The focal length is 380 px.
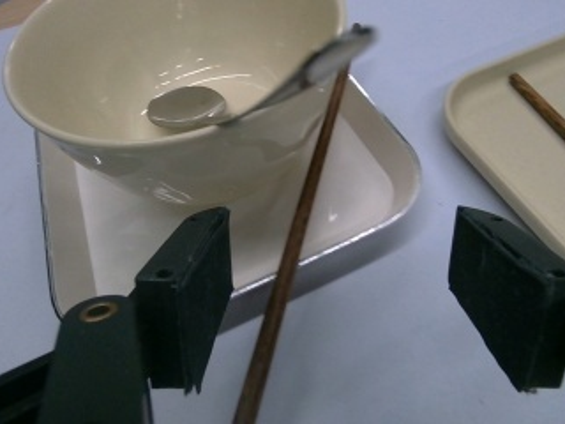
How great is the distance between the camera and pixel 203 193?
5.56 inches

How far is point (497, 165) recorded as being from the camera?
0.167m

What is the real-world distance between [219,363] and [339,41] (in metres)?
0.119

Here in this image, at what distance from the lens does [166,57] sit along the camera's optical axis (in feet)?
0.630

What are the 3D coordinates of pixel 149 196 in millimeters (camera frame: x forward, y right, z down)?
(147, -50, -6)

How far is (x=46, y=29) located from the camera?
0.153 m

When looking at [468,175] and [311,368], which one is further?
[468,175]

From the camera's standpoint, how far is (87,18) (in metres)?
0.167

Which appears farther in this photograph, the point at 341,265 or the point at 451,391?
the point at 341,265

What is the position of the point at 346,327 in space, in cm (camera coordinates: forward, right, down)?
(14.0, 2.4, 4.3)

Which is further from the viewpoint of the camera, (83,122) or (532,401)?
(83,122)

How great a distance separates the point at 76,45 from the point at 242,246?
0.110m

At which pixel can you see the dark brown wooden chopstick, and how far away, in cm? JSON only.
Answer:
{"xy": [295, 239], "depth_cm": 13.8}

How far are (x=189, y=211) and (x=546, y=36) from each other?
0.225 meters

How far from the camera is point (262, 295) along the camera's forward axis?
0.151m

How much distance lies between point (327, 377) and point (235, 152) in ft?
0.271

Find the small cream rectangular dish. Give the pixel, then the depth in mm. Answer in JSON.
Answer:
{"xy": [361, 177], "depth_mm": 174}

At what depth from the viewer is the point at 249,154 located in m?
0.126

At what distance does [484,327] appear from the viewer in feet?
0.271

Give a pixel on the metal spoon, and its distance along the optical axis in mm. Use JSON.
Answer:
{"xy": [193, 106], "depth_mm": 186}

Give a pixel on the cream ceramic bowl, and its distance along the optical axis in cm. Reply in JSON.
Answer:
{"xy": [105, 80], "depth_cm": 17.7}
